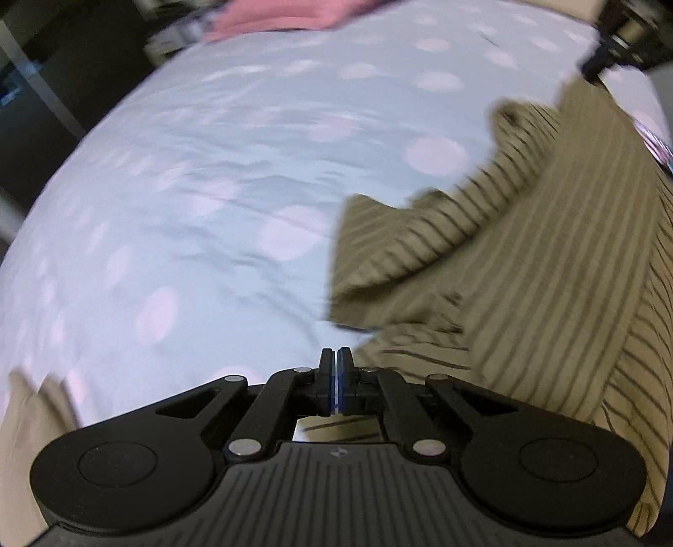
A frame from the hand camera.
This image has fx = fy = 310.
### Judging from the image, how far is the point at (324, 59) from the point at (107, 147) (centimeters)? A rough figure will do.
About 63 centimeters

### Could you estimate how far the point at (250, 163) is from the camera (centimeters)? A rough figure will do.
About 38 centimeters

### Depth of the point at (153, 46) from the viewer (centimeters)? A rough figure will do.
About 116 centimeters

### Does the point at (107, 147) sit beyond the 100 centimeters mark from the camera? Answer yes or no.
No

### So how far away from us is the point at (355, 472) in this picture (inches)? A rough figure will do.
About 2 inches

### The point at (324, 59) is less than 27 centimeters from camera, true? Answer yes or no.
No

